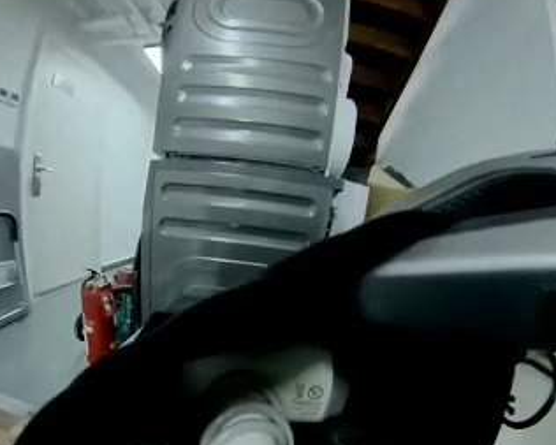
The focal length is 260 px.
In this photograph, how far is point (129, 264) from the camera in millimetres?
3061

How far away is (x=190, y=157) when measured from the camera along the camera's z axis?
72.9 cm

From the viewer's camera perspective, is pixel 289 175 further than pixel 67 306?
No

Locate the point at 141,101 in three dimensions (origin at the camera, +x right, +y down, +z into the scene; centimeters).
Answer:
(-168.3, -165.7, 325.2)

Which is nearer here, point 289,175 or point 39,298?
point 289,175

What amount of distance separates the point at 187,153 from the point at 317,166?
0.345 m

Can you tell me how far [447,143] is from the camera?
149.9cm

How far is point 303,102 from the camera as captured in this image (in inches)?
28.76

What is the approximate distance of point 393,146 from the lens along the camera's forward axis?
89.75 inches

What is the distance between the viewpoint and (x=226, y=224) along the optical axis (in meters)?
0.723

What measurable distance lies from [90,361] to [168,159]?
892mm

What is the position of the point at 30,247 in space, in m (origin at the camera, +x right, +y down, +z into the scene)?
(-1.925, 0.051, 1.624)

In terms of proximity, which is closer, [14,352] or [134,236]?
[14,352]

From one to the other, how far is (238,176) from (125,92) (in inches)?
122.19

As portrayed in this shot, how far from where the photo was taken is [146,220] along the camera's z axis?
2.322 feet

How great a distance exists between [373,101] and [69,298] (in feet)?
9.452

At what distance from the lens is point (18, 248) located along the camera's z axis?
1311 millimetres

